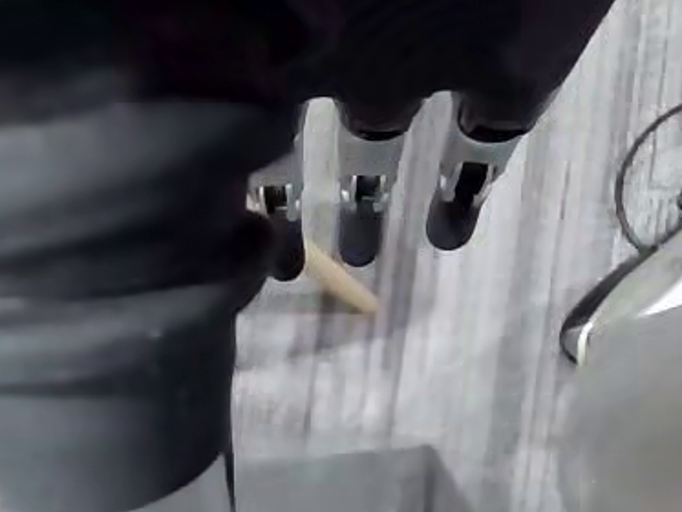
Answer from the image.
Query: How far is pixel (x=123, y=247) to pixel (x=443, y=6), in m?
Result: Straight line: 0.047 metres.
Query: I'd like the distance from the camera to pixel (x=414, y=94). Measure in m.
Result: 0.089 metres from the camera.
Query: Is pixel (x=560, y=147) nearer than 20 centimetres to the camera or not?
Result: no
